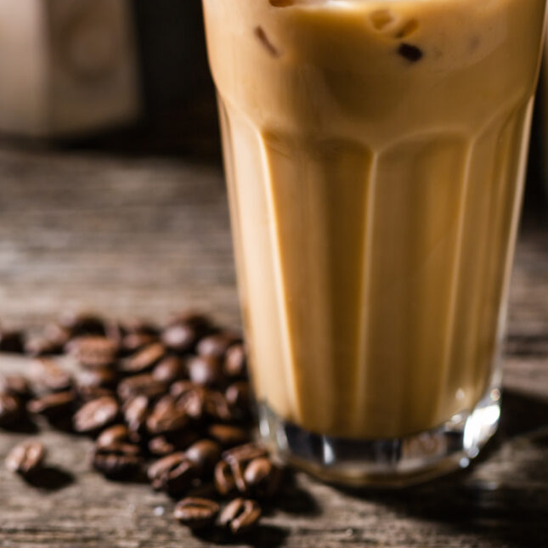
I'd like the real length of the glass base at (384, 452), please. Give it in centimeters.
~5.5 cm.
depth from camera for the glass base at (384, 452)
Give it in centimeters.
~54.8 cm.
